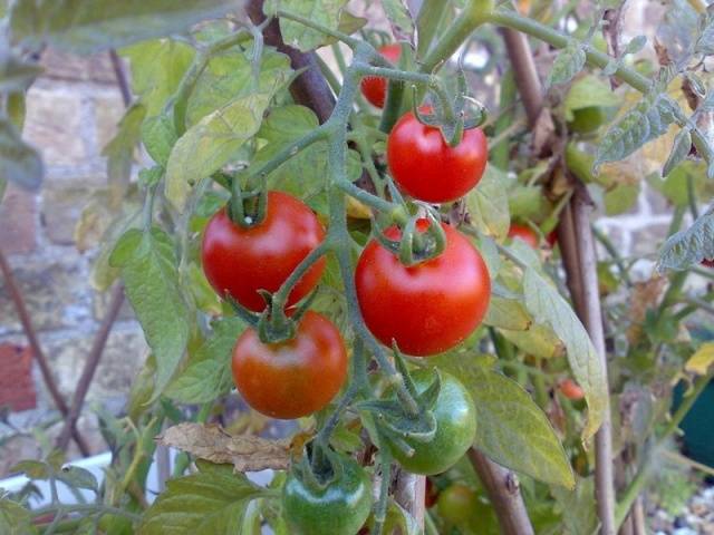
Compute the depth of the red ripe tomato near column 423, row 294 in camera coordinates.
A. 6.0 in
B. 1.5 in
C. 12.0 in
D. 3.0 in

C. 12.0 in

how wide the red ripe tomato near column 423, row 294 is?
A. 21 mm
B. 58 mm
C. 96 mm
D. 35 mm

D. 35 mm

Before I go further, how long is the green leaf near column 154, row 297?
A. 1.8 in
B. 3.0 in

A. 1.8 in

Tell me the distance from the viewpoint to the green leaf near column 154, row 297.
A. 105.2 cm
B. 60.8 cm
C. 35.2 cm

C. 35.2 cm

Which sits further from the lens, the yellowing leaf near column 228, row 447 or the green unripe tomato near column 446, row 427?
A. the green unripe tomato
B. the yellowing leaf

B. the yellowing leaf

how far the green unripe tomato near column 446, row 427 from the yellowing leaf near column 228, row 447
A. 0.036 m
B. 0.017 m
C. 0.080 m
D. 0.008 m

C. 0.080 m

